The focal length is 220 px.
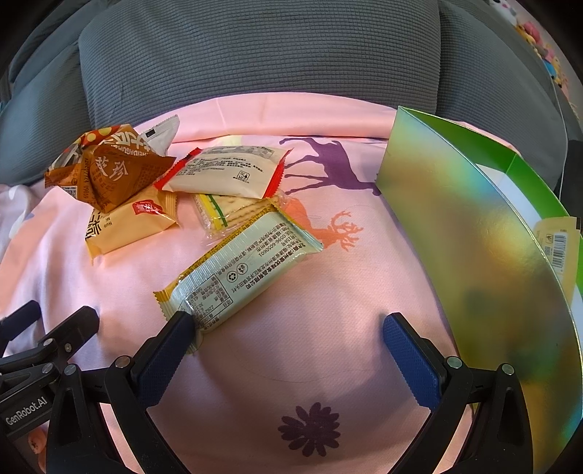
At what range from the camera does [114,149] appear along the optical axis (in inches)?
3.76

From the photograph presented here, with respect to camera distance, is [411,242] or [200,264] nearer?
[200,264]

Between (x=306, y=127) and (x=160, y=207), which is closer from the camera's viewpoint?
(x=160, y=207)

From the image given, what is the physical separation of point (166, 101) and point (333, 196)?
0.917ft

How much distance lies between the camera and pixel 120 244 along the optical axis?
0.427 feet

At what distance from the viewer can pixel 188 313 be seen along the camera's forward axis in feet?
0.335

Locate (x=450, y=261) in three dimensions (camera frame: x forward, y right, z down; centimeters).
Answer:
(9.6, 8.4, 0.6)

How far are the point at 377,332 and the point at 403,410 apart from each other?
0.042 metres

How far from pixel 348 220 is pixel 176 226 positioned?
0.121m

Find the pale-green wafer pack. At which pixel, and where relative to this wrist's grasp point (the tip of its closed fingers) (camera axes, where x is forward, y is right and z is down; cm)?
[240,270], offset (-2.1, -2.6, -2.6)

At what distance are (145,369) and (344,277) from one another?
10.3cm

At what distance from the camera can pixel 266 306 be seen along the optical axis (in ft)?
0.357

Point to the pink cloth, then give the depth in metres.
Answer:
(328, 292), 0.114 metres

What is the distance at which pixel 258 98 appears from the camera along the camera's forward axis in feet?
0.758

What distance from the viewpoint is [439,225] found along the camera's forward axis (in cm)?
10.2

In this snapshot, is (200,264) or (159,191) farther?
(159,191)

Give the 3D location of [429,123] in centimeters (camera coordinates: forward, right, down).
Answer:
(12.0, 10.1, -9.1)

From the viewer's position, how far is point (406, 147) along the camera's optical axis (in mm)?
119

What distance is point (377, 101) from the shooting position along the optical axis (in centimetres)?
26.1
